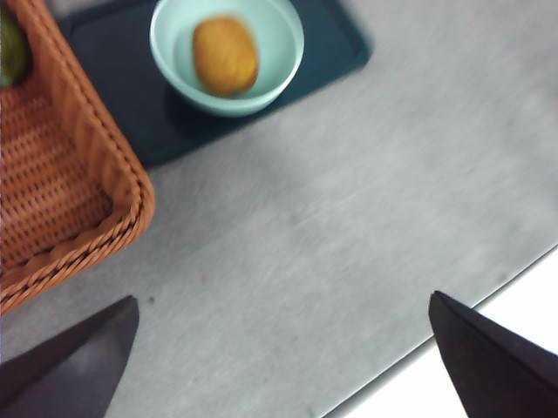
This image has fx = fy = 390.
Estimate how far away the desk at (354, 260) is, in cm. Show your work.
True span ~ 25.2 cm
Endpoints: (241, 130), (423, 340)
Apparent span = sqrt((423 - 241)**2 + (340 - 130)**2) = 278 px
Depth = focal length * true span / apparent span = 390 * 25.2 / 278 = 35.4 cm
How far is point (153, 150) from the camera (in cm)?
34.4
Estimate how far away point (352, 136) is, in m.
0.385
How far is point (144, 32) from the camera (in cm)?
36.9
